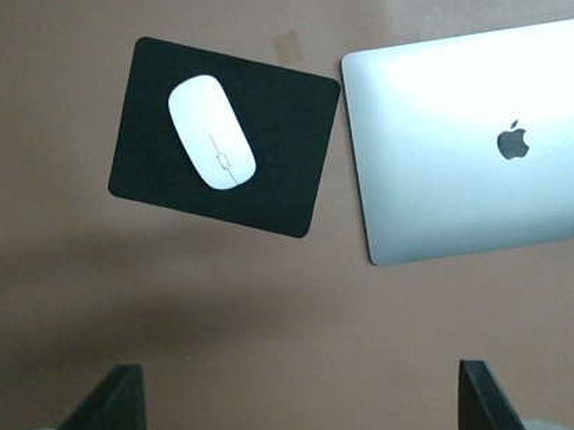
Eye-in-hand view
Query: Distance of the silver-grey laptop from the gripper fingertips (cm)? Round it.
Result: 41
